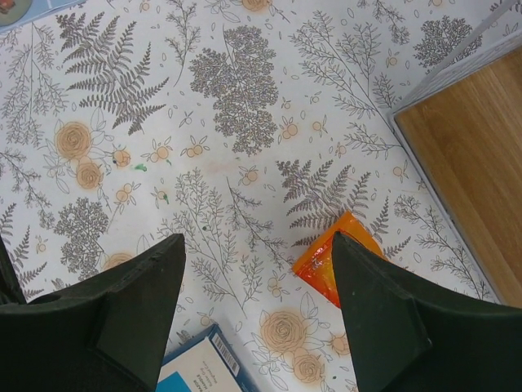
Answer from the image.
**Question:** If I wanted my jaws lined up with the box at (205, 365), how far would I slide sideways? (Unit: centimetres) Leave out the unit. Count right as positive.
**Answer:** -4.7

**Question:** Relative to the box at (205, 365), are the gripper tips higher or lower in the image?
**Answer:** Higher

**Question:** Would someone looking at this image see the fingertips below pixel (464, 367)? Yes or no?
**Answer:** No

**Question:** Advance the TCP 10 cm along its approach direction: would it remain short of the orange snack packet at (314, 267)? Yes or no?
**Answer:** No

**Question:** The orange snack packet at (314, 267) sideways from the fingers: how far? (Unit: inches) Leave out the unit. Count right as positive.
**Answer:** +1.9

